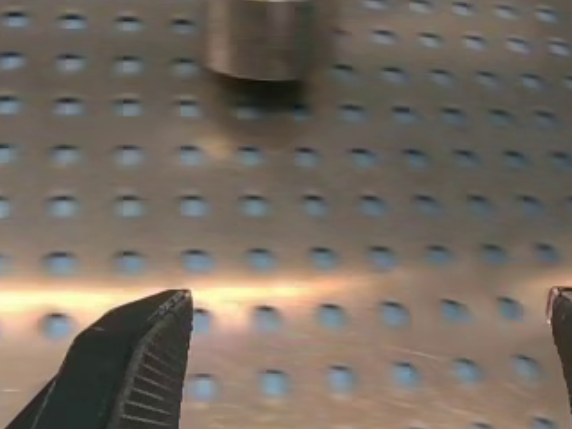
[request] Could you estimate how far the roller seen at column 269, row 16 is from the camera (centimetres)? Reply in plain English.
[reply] 23.1cm, roughly.
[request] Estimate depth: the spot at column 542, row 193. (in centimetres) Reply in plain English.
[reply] The camera is 24.1cm from the spot at column 542, row 193.
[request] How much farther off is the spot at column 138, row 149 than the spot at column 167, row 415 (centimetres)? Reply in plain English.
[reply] It's 13.6cm deeper.
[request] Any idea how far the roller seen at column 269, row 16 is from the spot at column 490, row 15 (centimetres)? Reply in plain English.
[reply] About 10.6cm apart.
